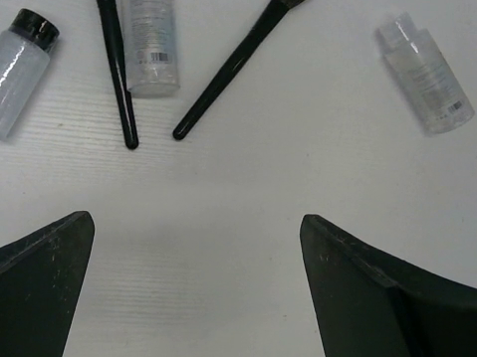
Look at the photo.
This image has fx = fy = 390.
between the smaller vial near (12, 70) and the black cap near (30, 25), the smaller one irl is the black cap.
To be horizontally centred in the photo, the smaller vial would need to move right.
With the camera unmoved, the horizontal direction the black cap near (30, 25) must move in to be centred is right.
